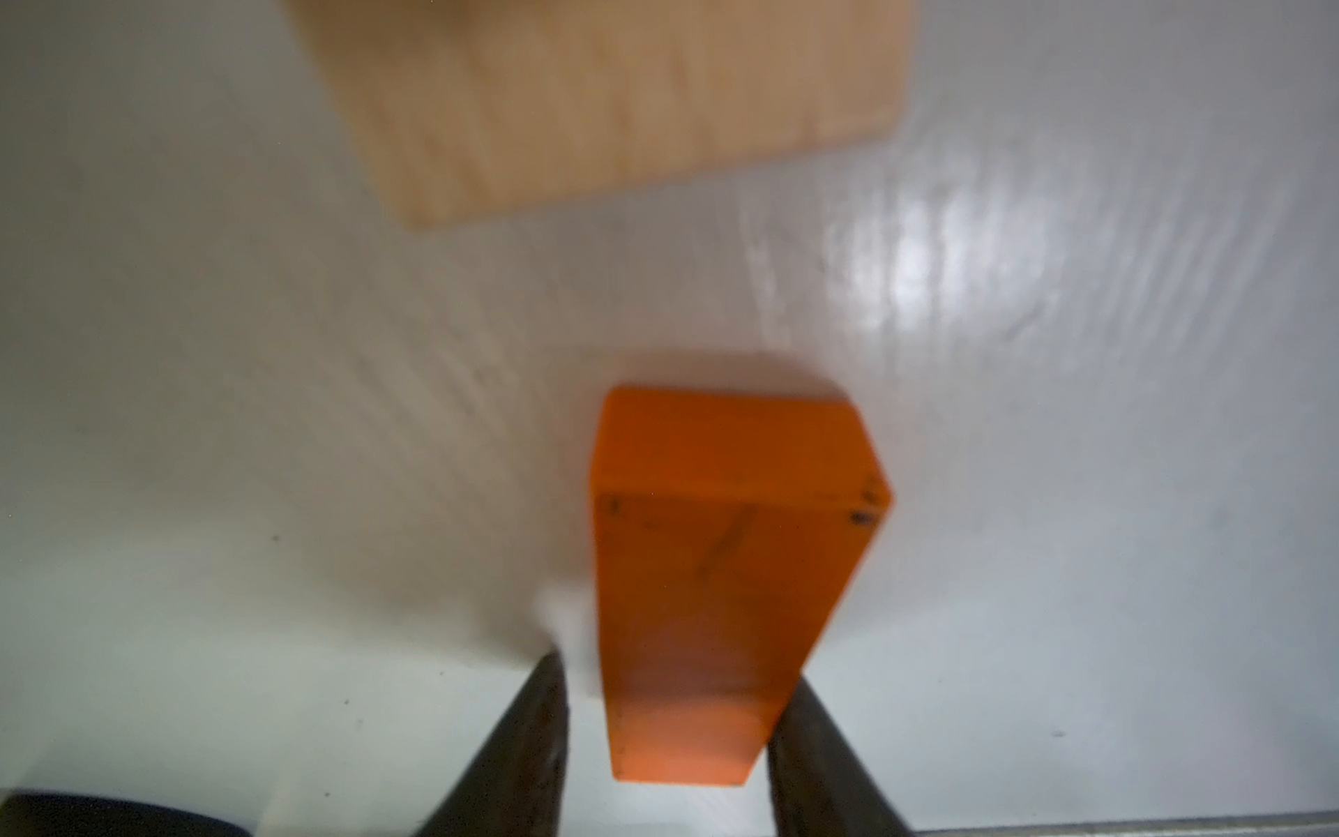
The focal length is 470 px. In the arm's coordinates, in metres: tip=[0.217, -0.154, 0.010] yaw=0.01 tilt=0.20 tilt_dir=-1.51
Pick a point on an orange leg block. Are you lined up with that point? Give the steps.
Orange leg block: pixel (704, 664)
Going straight down, the gripper lands at: (666, 680)
Error right in the picture ≈ 0.005 m
Error up in the picture ≈ 0.033 m
Picture right, in the arm's axes = (cos(yaw), sin(yaw)) = (cos(0.01), sin(0.01)) = (1.000, 0.010)
Picture up, in the arm's axes = (-sin(yaw), cos(yaw)) = (-0.010, 1.000)
Move = error right · picture right + error up · picture up = 0.005 · (1.000, 0.010) + 0.033 · (-0.010, 1.000) = (0.005, 0.033) m
Target = tip + move = (0.217, -0.154) + (0.005, 0.033) = (0.222, -0.121) m
Distance to move = √(0.005² + 0.033²) = 0.033 m
Lined up (within 0.02 m)? 0.033 ≥ 0.02, so no
